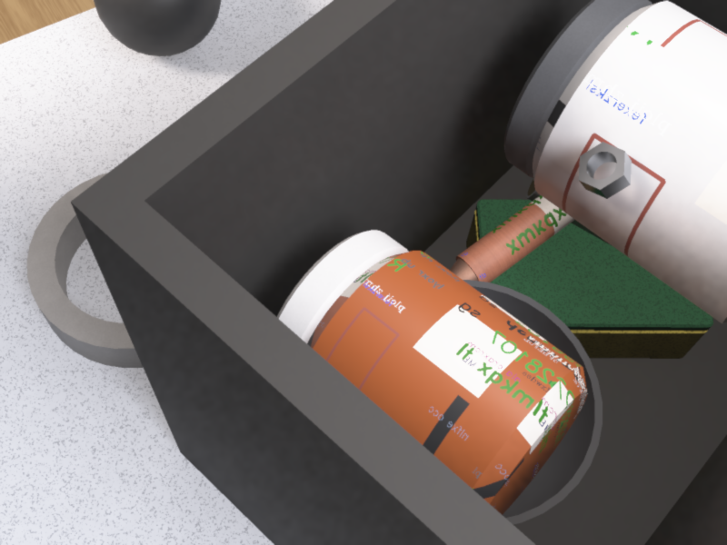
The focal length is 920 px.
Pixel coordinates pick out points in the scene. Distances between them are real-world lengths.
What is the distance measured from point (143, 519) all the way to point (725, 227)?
27.8 centimetres

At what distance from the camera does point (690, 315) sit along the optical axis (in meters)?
0.430

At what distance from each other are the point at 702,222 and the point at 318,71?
14.5cm

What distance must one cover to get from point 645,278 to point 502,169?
106 mm

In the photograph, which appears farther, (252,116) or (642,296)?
(642,296)

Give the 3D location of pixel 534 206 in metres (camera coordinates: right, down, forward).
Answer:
(0.075, -0.029, 0.404)

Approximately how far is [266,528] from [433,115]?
0.189m

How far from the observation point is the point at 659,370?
18.13 inches

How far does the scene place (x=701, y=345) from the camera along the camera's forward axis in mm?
468

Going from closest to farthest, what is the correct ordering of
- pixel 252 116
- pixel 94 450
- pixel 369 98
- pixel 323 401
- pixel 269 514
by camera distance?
pixel 323 401
pixel 252 116
pixel 369 98
pixel 269 514
pixel 94 450

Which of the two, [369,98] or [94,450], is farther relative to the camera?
[94,450]

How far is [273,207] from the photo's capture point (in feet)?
1.000

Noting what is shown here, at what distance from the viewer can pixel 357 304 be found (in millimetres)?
304

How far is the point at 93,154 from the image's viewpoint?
1.672 ft

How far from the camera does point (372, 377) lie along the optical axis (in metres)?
0.297

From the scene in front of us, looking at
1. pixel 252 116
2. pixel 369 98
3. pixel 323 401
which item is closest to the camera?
pixel 323 401

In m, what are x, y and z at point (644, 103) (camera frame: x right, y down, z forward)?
(0.099, -0.060, 0.322)

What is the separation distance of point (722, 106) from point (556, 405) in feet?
0.393

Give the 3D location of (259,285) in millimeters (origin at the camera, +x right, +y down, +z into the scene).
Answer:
(-38, 5, 339)

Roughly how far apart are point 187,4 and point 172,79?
0.180 ft

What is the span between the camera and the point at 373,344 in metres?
0.299

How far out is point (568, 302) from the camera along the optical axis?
0.430 meters

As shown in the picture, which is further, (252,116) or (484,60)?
(484,60)
